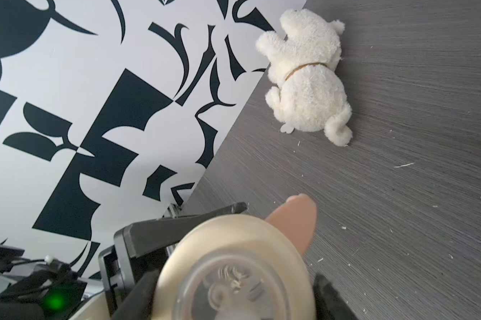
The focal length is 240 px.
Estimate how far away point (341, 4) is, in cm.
56.1
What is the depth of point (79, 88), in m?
0.54
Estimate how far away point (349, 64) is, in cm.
47.3
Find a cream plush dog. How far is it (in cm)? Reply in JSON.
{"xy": [307, 101], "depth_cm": 38.4}
